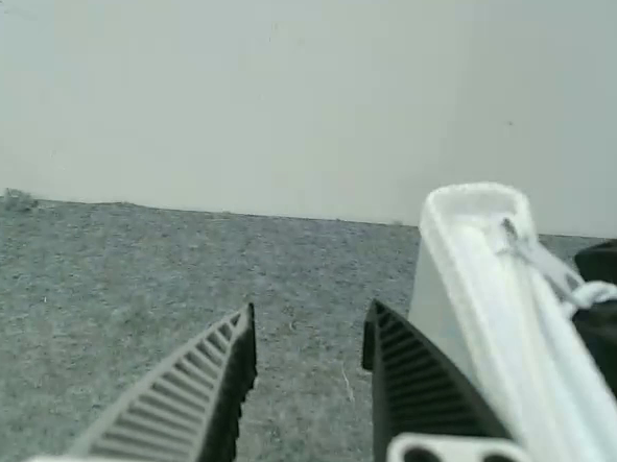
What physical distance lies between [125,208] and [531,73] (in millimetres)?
390

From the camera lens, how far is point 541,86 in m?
0.446

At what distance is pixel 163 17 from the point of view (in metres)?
0.410

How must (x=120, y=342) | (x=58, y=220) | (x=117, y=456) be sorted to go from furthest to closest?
1. (x=58, y=220)
2. (x=120, y=342)
3. (x=117, y=456)

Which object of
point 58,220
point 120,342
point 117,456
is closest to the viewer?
point 117,456

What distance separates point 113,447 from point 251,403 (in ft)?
0.688

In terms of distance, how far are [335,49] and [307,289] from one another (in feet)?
0.718

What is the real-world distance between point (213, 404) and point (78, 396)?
221mm

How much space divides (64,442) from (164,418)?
20.4cm

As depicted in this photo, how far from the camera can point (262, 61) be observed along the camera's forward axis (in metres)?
0.432

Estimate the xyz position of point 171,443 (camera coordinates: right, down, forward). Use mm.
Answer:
(-24, 37, 81)

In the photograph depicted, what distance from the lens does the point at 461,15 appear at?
41.1cm

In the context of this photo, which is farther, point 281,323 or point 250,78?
point 250,78

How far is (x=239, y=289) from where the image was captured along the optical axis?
0.354 meters

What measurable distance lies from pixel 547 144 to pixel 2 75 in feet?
1.738

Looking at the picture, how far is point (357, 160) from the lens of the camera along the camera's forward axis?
48.5cm

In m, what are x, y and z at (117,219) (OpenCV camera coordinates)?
(-0.166, -0.010, 0.409)

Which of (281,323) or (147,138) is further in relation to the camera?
(147,138)

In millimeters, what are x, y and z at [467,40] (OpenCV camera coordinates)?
(140, -169, 423)

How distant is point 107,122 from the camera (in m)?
0.463

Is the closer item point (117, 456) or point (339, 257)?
point (117, 456)

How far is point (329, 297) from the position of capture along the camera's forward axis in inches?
14.13

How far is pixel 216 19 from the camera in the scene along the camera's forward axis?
16.16 inches
